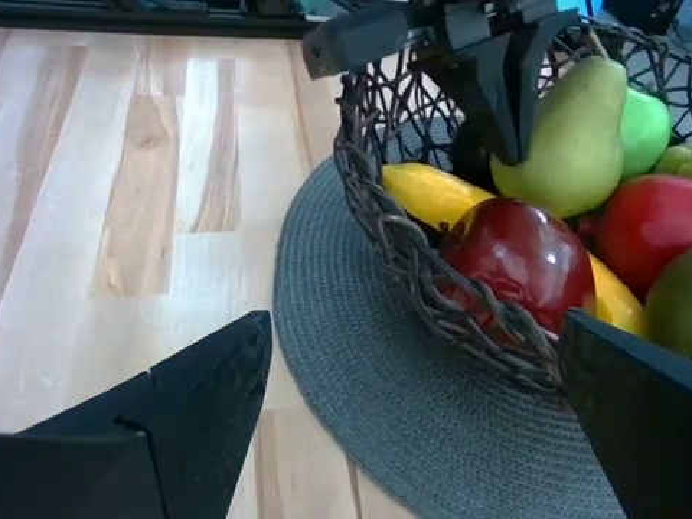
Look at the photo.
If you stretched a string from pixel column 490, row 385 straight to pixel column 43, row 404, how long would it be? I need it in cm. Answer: About 22.6 cm.
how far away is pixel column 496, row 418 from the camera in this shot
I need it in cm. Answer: About 24.4 cm.
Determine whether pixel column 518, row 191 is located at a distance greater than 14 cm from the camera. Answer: Yes.
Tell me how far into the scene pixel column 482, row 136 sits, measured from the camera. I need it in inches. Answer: About 10.2 in.
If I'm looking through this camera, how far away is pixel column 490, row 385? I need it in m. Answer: About 0.256 m.
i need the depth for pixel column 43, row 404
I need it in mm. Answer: About 237 mm.
